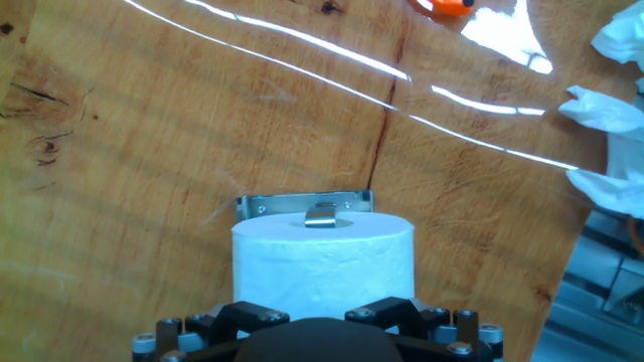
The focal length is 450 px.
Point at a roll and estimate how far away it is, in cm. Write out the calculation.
Location: (312, 272)
Endpoints: (234, 267), (413, 263)
Span in the image = sqrt((413 - 234)**2 + (267 - 263)**2) = 179 px
Actual span ~ 9.9 cm
Distance from the camera = focal length * actual span / span in the image = 450 * 9.9 / 179 = 24.9 cm
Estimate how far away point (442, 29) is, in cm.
34.7
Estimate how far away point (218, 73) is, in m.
0.338
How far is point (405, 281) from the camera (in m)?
0.248
